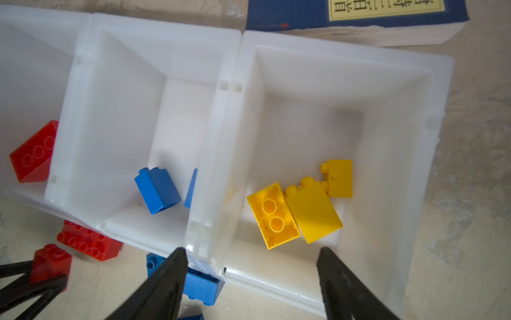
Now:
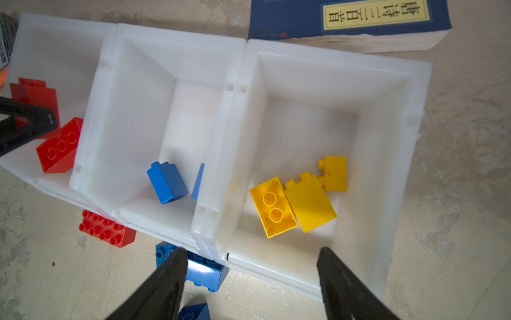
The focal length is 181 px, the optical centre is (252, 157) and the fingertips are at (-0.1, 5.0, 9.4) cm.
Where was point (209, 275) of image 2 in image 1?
[204, 287]
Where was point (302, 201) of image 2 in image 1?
[304, 209]
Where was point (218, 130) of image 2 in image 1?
[212, 134]
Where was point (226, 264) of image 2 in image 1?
[223, 278]
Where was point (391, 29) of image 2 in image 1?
[403, 21]
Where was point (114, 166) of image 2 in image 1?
[97, 175]
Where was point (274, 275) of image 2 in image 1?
[275, 290]
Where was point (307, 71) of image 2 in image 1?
[312, 67]
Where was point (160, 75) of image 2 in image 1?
[146, 72]
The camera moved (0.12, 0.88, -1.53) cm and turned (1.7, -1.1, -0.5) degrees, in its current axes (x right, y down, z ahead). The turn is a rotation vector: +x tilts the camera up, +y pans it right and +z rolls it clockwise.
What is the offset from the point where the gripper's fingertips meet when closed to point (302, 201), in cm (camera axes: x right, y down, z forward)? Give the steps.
In image 1: (304, 209)
Lens distortion: small
With the camera's turn undone = (304, 209) rotated by (-1.7, 1.1, 0.5) degrees = (308, 216)
Parallax in y = 216 − 201 = 15 px
Pixels from centre = 216 − 157 = 59 px
Depth = (focal length × move down − pixels from centre × move ahead) ÷ parallax = (181 × 0.88 − 59 × (-1.53)) ÷ 15 = (159.28 − (-90.27)) ÷ 15 = 249.55 ÷ 15 = 16.6 cm
Right of the camera ≈ 4.6 cm
Down from the camera ≈ 3.8 cm
Offset = (right, down, depth) − fingertips = (4.6, 3.8, 16.6) − (-0.1, 5.0, 9.4) = (4.7, -1.2, 7.2) cm
If I closed now, would that point be between the fingertips? no
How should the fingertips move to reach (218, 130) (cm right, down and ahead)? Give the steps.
In image 1: (212, 134)
Lens distortion: small
With the camera's turn undone = (212, 134) rotated by (-1.7, 1.1, 0.5) degrees = (216, 139)
Parallax in y = 139 − 130 = 9 px, too small to triangulate
Depth by eye ≈ 13.5 cm
Right of the camera = (x − centre x) × depth ÷ focal length = (218 − 252) × 13.5 ÷ 181 = -2.5 cm
Down from the camera = (y − centre y) × depth ÷ focal length = (130 − 157) × 13.5 ÷ 181 = -2.0 cm
Offset = (right, down, depth) − fingertips = (-2.5, -2.0, 13.5) − (-0.1, 5.0, 9.4) = (-2.4, -7.0, 4.1) cm
If I closed now, would that point be between the fingertips? no
